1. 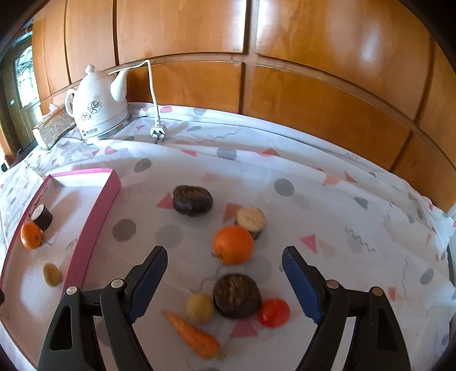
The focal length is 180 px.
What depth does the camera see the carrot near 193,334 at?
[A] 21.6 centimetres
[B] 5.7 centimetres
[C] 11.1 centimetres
[C]
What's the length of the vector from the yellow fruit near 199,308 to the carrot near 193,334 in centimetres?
2.5 centimetres
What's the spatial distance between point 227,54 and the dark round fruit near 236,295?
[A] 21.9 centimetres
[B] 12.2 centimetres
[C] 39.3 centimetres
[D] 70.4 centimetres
[C]
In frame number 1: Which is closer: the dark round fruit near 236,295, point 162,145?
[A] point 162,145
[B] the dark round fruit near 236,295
[B]
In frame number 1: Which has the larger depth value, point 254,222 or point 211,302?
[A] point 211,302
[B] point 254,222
[B]
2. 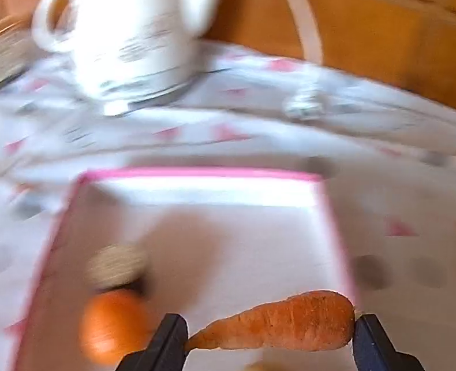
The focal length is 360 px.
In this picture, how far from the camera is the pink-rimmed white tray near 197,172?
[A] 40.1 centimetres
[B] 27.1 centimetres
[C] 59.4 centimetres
[B]
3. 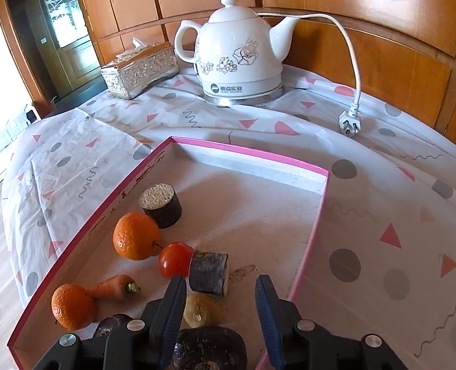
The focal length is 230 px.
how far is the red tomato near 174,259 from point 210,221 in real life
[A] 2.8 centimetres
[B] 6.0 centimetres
[B]
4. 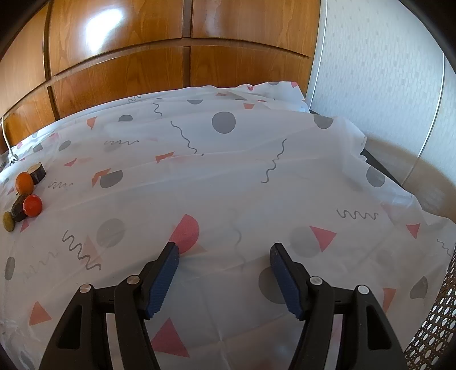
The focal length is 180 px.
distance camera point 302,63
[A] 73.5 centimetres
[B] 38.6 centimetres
[B]
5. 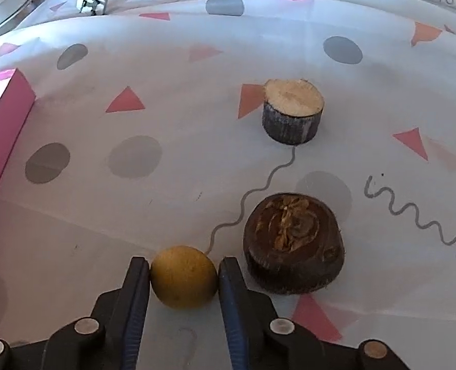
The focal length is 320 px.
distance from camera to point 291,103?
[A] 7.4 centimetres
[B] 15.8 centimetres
[B]
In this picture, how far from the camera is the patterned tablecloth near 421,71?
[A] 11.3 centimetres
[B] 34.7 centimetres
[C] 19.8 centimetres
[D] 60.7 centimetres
[C]
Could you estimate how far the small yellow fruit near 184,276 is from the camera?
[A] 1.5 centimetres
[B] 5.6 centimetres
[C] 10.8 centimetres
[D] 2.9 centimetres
[C]
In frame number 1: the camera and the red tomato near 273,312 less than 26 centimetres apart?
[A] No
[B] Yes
[B]
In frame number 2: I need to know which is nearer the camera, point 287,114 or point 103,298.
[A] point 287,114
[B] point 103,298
[B]
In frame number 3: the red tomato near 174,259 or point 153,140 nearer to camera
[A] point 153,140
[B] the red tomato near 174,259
[B]
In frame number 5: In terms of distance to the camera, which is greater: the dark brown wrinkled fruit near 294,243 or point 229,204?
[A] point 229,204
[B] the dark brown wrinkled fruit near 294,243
[A]
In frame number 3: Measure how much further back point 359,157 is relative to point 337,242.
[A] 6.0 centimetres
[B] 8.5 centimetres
[A]
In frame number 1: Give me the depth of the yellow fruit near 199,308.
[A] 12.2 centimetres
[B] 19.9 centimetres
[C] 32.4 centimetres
[A]
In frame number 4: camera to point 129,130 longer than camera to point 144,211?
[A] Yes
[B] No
[A]
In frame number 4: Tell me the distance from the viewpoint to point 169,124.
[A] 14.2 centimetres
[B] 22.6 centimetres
[B]
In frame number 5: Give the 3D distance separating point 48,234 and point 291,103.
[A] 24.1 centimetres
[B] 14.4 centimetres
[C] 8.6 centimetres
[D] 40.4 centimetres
[B]
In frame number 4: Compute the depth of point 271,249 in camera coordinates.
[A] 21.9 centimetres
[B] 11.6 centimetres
[B]
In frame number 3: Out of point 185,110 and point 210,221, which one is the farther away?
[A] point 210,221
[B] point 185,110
[B]
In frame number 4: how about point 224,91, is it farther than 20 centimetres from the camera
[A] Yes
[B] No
[A]
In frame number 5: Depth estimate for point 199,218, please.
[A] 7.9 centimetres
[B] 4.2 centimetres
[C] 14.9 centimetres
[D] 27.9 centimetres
[C]
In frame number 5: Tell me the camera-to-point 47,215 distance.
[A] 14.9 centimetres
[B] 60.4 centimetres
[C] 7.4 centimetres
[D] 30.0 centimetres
[A]
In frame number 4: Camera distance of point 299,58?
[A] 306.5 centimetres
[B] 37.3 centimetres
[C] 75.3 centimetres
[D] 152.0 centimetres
[B]
